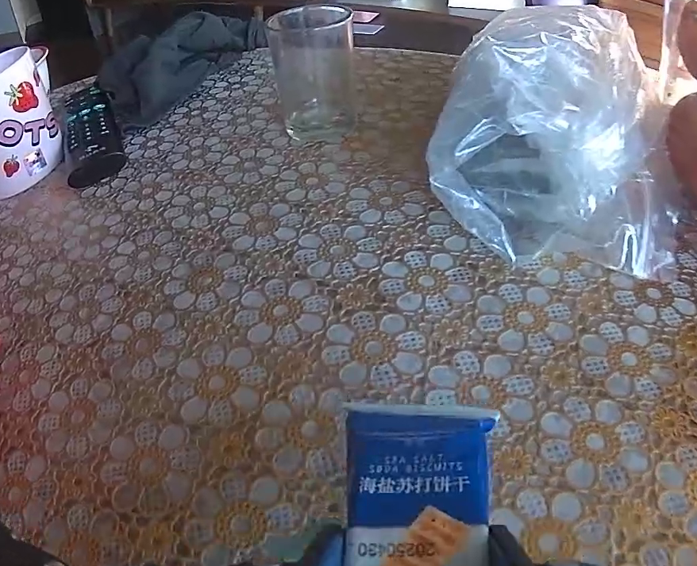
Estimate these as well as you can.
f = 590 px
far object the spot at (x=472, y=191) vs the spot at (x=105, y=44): the spot at (x=105, y=44)
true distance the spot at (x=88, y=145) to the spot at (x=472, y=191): 11.0 inches
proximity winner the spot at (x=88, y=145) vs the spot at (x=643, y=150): the spot at (x=643, y=150)
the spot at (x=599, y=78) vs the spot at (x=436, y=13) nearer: the spot at (x=599, y=78)
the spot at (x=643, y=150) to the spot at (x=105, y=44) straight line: 97.7 inches
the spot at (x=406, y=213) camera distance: 12.2 inches
